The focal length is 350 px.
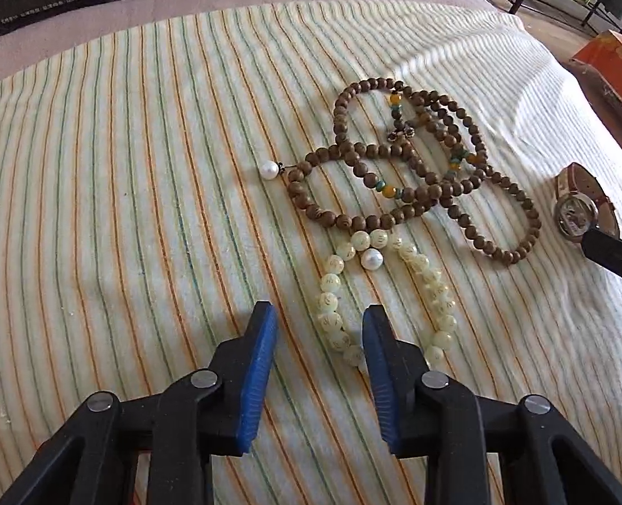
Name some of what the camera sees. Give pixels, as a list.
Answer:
- cream bead bracelet [388, 293]
- long brown wooden bead strand [404, 168]

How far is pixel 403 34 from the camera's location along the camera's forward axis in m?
0.221

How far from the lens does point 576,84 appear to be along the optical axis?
27.5 cm

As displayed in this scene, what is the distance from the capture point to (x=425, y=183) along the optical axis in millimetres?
165

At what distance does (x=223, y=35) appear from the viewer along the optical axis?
18.3 cm

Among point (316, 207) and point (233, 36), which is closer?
point (316, 207)

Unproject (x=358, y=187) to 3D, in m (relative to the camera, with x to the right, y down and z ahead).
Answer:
(0.022, -0.029, 0.154)

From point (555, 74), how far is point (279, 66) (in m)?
0.294

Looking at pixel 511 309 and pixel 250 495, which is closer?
pixel 250 495

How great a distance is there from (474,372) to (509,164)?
0.420 ft

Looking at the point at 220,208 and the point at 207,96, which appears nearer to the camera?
the point at 220,208

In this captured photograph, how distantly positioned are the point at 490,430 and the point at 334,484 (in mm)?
66

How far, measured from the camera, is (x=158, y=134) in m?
0.146

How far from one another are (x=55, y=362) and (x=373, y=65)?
230 mm

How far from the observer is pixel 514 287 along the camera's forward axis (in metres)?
0.152

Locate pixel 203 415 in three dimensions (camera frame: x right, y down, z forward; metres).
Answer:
(-0.024, 0.037, 0.069)

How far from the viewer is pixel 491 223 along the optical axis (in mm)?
163

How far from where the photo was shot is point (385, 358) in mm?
88
